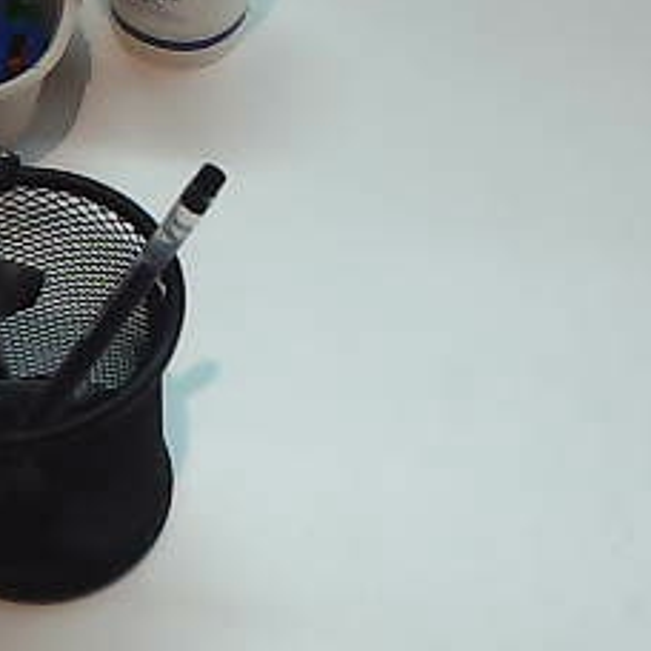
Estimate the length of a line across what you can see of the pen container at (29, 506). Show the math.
Physical size ≈ 13.0 cm
Edge pixels: (19, 601), (51, 173)
Size in the image = √((51 - 19)² + (601 - 173)²) = 429 px
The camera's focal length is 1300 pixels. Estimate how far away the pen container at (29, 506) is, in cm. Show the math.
Distance = focal length · physical size / size in the image = 1300 · 13.0 / 429 = 39.4 cm
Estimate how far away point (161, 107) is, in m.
0.496
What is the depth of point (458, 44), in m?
0.512
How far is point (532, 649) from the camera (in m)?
0.396
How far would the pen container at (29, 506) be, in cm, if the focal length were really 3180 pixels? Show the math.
Distance = focal length · physical size / size in the image = 3180 · 13.0 / 429 = 96.4 cm
